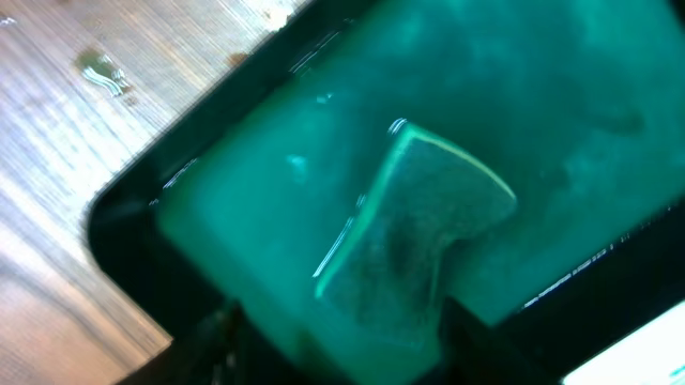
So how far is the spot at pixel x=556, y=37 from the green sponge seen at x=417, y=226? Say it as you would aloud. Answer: Eleven centimetres.
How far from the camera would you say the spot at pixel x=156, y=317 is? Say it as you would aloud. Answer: Fifteen centimetres.
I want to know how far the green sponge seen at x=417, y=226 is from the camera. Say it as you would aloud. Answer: Seventeen centimetres.
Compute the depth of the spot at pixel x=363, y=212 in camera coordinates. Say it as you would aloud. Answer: Seventeen centimetres.
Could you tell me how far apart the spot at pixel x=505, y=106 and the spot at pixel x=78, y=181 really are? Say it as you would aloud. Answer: Twenty-one centimetres.
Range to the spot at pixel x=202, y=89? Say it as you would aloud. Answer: Sixteen centimetres.
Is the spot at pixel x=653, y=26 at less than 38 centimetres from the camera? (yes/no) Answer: Yes.
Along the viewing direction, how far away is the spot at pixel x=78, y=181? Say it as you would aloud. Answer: Seventeen centimetres.
